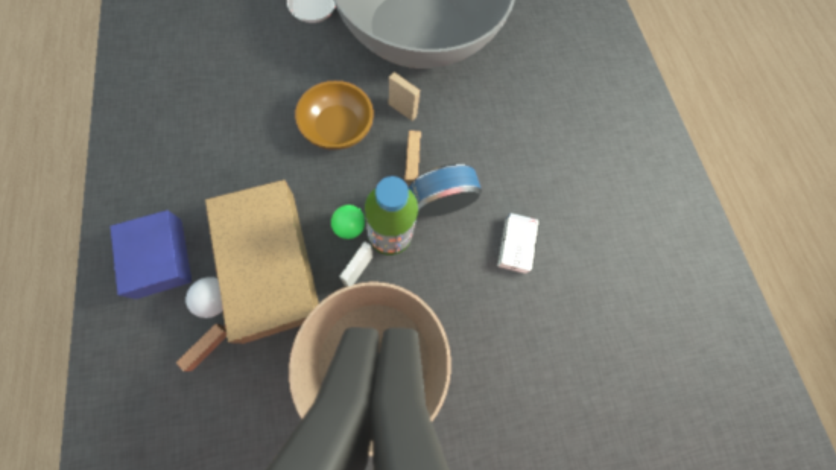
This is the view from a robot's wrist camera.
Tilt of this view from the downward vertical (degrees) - 16 degrees
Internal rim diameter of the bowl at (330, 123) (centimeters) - 9.1 cm
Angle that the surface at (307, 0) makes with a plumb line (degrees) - 89 degrees
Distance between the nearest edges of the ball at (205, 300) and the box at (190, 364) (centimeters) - 0.9 cm
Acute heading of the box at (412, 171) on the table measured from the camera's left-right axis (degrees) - 87 degrees
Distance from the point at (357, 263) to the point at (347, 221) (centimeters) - 5.9 cm
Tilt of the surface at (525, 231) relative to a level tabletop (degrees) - 0 degrees
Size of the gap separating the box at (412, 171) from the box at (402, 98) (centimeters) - 3.3 cm
